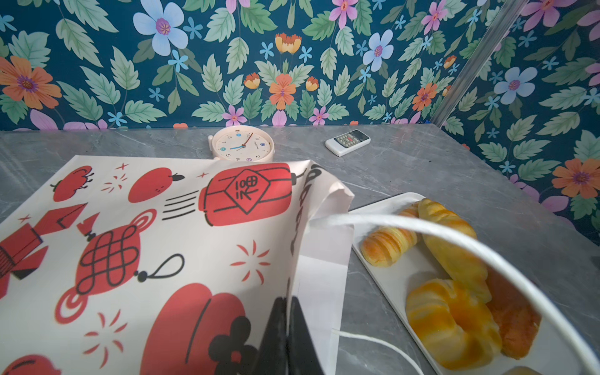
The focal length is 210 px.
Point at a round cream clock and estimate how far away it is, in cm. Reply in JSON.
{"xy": [238, 143], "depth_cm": 43.0}
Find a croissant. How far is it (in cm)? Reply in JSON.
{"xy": [463, 266], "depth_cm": 28.2}
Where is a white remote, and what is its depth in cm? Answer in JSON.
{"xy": [351, 141], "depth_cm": 53.2}
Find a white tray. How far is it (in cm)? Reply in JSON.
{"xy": [394, 279], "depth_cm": 30.9}
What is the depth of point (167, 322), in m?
0.114
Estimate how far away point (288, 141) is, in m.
0.516
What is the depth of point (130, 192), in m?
0.183
